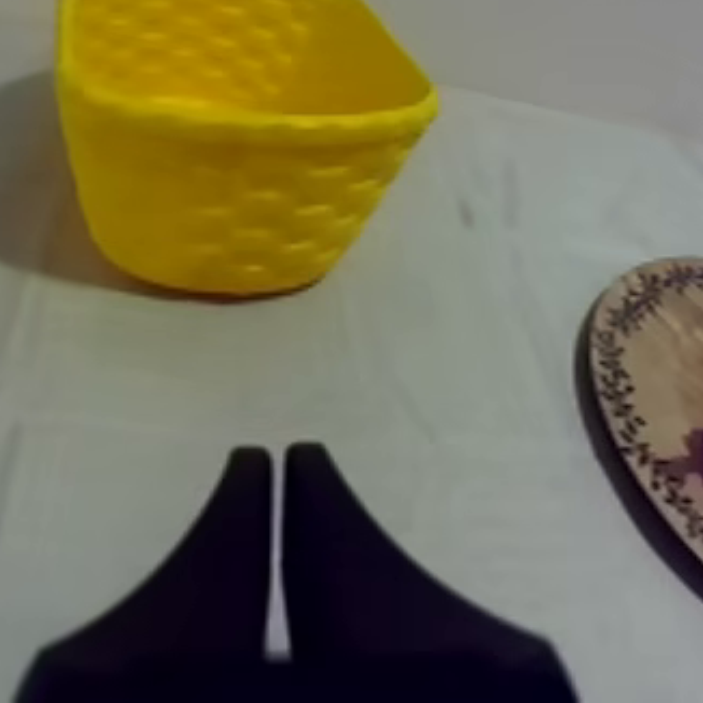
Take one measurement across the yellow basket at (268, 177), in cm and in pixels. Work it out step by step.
Actual size ≈ 17.0 cm
Edges: (62, 112), (419, 135)
Apparent size = sqrt((419 - 62)^2 + (135 - 112)^2) = 358 px
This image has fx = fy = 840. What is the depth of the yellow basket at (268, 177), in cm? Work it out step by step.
Depth = focal length * actual size / apparent size = 840 * 17.0 / 358 = 39.9 cm
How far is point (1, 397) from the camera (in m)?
0.36
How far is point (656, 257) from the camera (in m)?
0.56
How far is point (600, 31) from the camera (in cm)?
67.1
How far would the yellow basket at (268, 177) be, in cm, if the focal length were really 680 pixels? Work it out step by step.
Depth = focal length * actual size / apparent size = 680 * 17.0 / 358 = 32.3 cm
